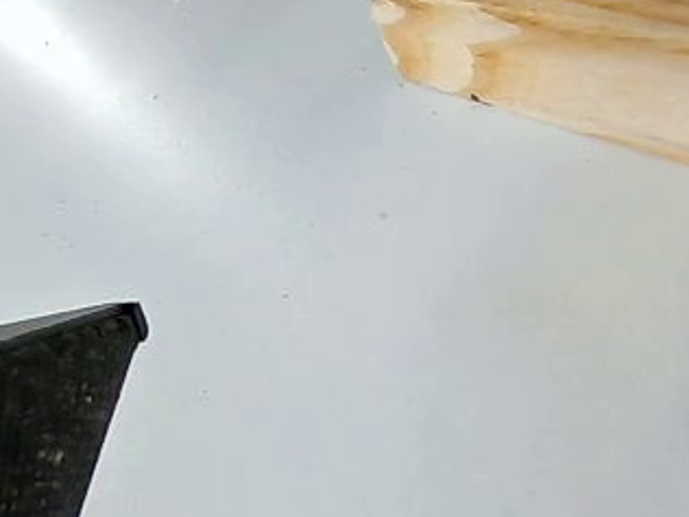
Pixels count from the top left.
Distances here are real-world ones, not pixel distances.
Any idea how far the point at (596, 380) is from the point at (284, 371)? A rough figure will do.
~3 inches.
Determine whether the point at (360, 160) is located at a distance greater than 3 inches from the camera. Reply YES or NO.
YES.
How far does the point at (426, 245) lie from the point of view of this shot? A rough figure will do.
~6 inches.
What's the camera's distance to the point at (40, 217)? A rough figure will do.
~10 inches.
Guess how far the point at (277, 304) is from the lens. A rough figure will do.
~6 inches.
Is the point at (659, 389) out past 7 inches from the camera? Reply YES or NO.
NO.
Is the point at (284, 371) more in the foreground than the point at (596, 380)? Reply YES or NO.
NO.
